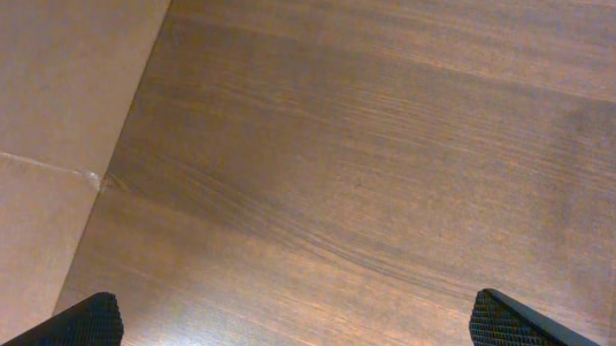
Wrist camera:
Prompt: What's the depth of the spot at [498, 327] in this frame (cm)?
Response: 8.5 cm

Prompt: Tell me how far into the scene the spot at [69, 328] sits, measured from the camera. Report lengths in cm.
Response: 7.4 cm

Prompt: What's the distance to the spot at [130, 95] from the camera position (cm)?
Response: 55.1 cm

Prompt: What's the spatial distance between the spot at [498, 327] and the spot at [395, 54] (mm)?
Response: 456 mm

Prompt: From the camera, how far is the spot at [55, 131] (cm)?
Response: 44.6 cm

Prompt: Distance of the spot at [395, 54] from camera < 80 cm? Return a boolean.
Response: True

